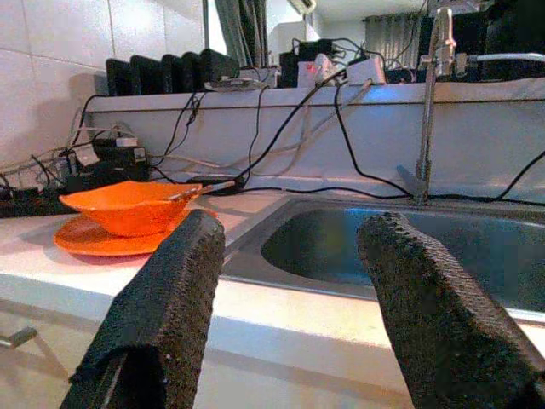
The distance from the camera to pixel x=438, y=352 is 6.6 cm.
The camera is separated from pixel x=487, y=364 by 5.6 cm.
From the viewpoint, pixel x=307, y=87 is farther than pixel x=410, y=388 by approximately 71.8 cm.
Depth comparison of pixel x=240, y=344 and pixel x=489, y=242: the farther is pixel x=489, y=242.
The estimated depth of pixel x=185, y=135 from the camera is 87.3 cm.
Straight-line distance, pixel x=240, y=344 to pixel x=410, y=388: 23.8 cm.
